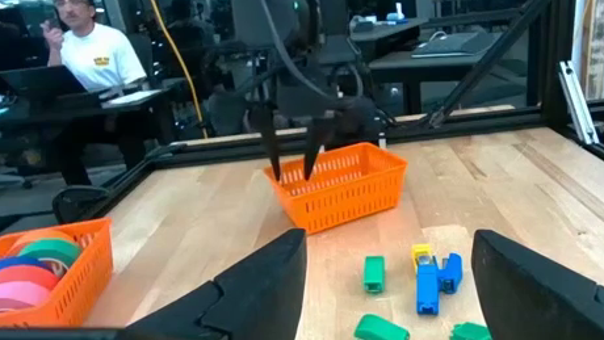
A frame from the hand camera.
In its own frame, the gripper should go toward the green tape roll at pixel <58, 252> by 291 mm left and 154 mm down.
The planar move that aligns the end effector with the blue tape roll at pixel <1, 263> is 324 mm left and 149 mm down.
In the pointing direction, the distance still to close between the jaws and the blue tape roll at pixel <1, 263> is 231 mm.
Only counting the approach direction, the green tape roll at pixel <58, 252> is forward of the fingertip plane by 257 mm.
